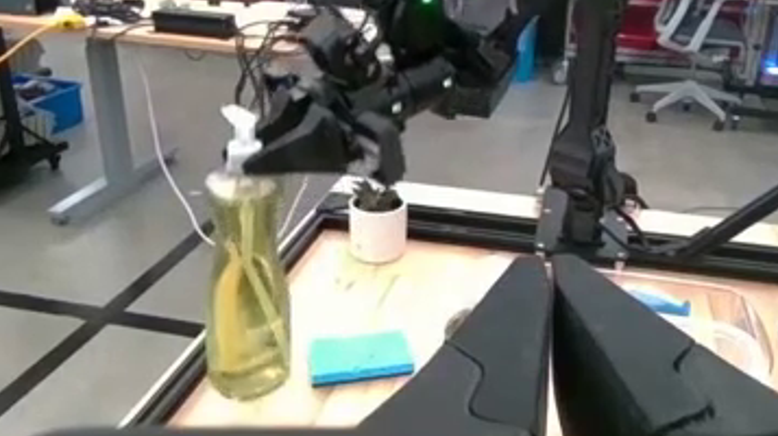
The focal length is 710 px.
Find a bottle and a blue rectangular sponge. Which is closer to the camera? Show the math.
Bottle: pixel (247, 325), depth ≈ 58.1 cm
Blue rectangular sponge: pixel (354, 358), depth ≈ 72.5 cm
Depths: 58.1 < 72.5
Closer to the camera: bottle
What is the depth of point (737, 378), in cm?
6.8
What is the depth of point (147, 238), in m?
2.573
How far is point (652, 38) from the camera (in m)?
4.426
